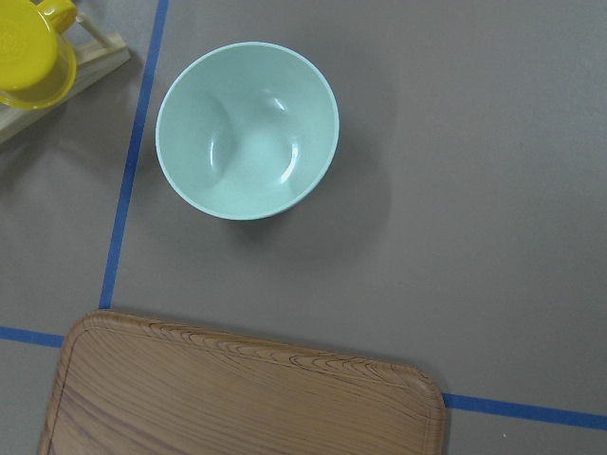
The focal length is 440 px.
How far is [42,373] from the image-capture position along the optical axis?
1.189 feet

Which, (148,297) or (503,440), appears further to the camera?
(148,297)

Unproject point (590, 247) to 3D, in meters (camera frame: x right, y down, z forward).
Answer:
(0.217, 0.013, 0.333)

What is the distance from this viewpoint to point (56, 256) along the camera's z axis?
380 mm

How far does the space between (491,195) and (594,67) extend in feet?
0.454

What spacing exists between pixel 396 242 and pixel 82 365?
26.9 centimetres

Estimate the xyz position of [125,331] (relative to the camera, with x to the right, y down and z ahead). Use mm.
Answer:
(-142, 81, 352)

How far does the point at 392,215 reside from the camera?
354 millimetres

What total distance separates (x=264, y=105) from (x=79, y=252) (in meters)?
0.202

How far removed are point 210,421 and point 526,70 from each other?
1.237 feet

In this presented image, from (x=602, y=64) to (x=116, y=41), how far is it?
41.4 centimetres

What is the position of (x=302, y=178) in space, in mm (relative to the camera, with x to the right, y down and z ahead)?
(-1, -41, 348)

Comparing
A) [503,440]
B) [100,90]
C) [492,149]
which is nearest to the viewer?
[503,440]

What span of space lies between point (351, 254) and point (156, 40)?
26.8 centimetres

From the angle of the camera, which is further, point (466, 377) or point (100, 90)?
point (100, 90)

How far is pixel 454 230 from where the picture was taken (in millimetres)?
346

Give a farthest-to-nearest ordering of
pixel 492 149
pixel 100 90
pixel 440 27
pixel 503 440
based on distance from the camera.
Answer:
pixel 100 90 → pixel 440 27 → pixel 492 149 → pixel 503 440

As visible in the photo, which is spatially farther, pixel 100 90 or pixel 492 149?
pixel 100 90

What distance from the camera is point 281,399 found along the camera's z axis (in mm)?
329

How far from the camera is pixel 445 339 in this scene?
0.332 meters

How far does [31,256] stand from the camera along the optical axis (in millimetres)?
382

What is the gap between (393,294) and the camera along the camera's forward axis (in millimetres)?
342

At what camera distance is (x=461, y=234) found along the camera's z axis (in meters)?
0.345
